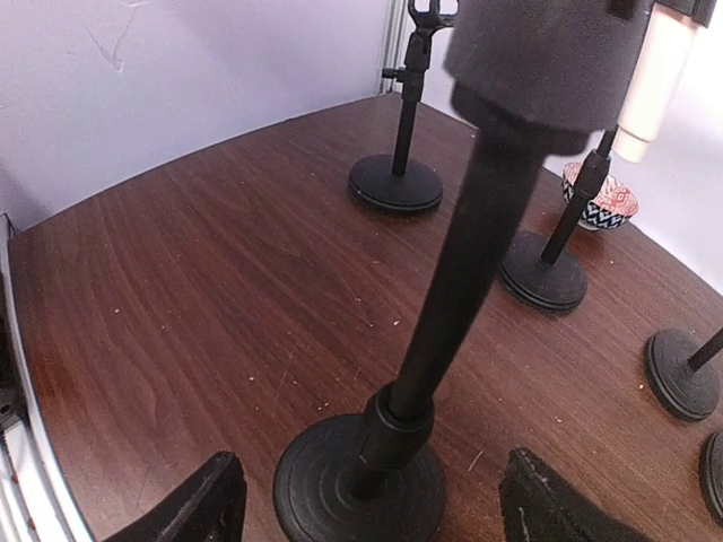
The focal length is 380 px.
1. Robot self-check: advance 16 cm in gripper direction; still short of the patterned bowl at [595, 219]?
Yes
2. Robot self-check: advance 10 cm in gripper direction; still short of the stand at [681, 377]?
Yes
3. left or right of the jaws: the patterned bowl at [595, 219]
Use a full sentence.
From the hand's current position, the patterned bowl at [595, 219] is to the right.
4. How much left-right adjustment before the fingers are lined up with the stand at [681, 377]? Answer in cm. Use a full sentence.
Seen from the wrist camera, the stand at [681, 377] is offset from the fingertips by 30.8 cm to the right.
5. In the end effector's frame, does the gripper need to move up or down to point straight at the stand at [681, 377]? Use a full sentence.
To aim directly at the stand at [681, 377], the end effector must shift, in its own frame, down.
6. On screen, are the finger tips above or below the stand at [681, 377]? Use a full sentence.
The finger tips appear below the stand at [681, 377] in the picture.
